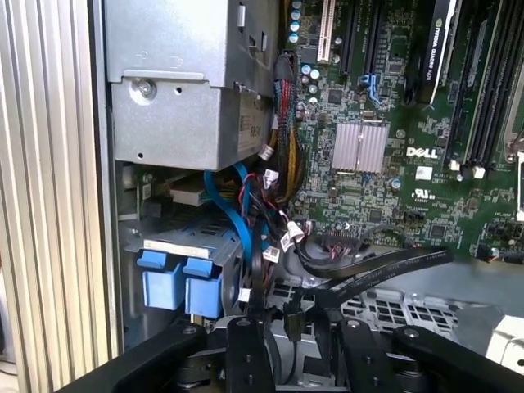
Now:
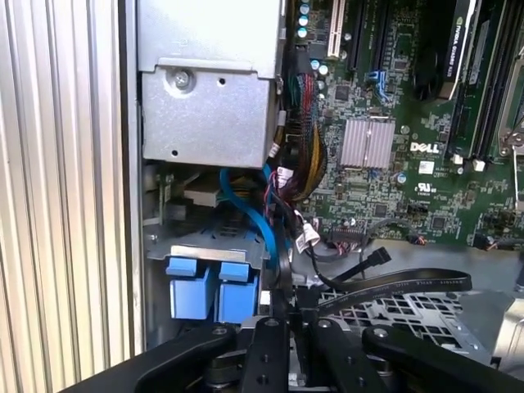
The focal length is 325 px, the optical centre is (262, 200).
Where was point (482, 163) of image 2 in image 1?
[482, 170]
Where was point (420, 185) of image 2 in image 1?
[417, 191]
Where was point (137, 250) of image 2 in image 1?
[110, 241]
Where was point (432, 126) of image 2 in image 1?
[430, 130]
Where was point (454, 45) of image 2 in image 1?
[434, 48]
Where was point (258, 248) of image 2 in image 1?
[231, 246]
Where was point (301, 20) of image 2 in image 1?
[293, 26]
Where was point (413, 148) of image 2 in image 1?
[409, 153]
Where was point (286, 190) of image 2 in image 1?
[270, 192]
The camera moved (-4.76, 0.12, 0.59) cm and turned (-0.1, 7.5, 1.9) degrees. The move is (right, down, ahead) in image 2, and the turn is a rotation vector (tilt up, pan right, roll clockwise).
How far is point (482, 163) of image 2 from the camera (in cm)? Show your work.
Match in image 1: (482, 170)
Lens distortion: small
Corrected for the turn = (482, 170) rotated by (0.1, -7.5, -1.9) degrees = (424, 166)
Parallax in x = 424 - 482 = -58 px
Pixels from centre = 424 - 262 = 162 px
Depth = (focal length * move right - pixels from centre * move ahead) / parallax = (325 * (-4.76) - 162 * 0.59) / (-58) = (-1547 - 95.58) / (-58) = -1642.58 / (-58) = 28.3 cm
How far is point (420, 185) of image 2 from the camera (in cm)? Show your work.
Match in image 1: (417, 191)
Lens distortion: small
Corrected for the turn = (417, 191) rotated by (0.1, -7.5, -1.9) degrees = (367, 187)
Parallax in x = 367 - 420 = -53 px
Pixels from centre = 367 - 262 = 105 px
Depth = (focal length * move right - pixels from centre * move ahead) / parallax = (325 * (-4.76) - 105 * 0.59) / (-53) = (-1547 - 61.95) / (-53) = -1608.95 / (-53) = 30.4 cm
